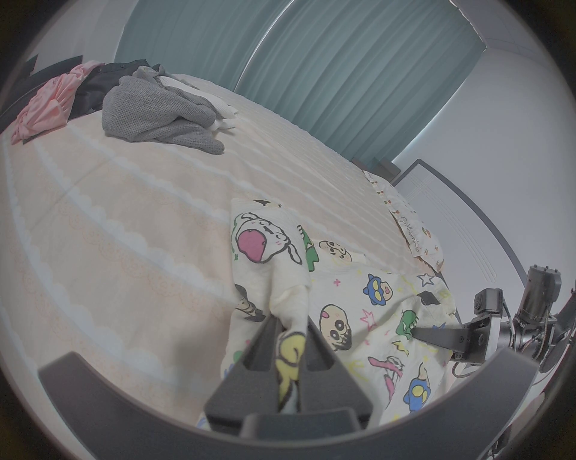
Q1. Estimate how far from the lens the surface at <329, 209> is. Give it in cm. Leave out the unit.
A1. 34

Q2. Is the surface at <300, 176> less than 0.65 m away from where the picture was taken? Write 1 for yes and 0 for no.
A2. 1

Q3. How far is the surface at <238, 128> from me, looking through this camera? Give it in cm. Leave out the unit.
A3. 38

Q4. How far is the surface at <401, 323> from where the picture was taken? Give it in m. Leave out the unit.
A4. 0.15

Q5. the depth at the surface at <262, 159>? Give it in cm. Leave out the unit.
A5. 32

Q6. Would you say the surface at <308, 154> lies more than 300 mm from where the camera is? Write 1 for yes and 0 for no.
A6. 1

